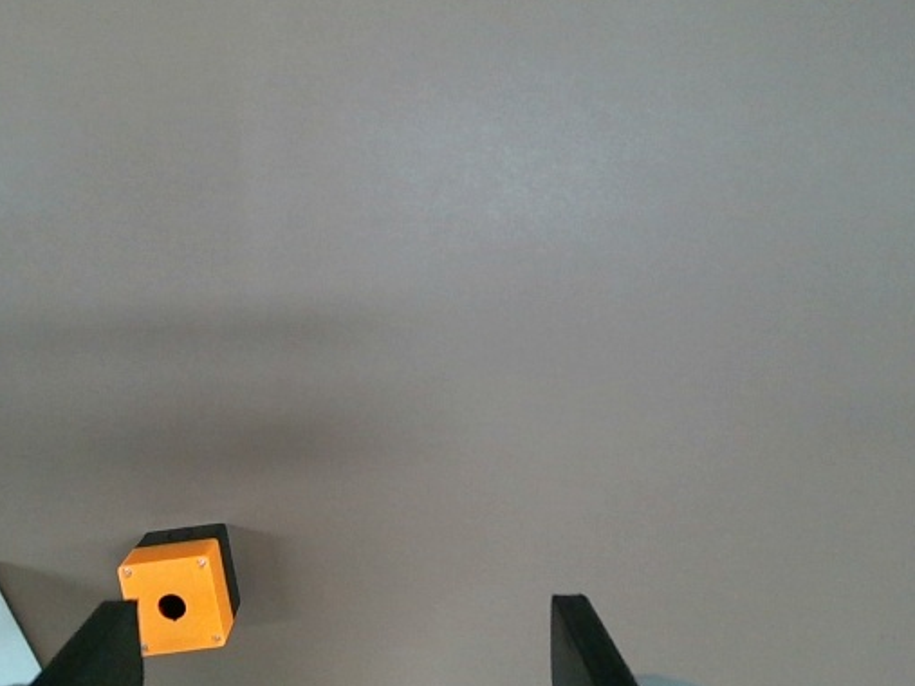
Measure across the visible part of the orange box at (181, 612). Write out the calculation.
Real span ≈ 8.9 cm
Opposite edges: (169, 541), (188, 653)
Apparent span = √((188 − 169)² + (653 − 541)²) = 114 px
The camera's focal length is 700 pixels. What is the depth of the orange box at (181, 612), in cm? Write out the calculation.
Distance from the camera = focal length × real span / apparent span = 700 × 8.9 / 114 = 54.6 cm
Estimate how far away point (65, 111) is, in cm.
53.9
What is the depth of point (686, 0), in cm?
52.6
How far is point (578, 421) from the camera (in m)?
0.586
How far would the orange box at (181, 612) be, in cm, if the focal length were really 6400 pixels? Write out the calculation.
Distance from the camera = focal length × real span / apparent span = 6400 × 8.9 / 114 = 499.6 cm
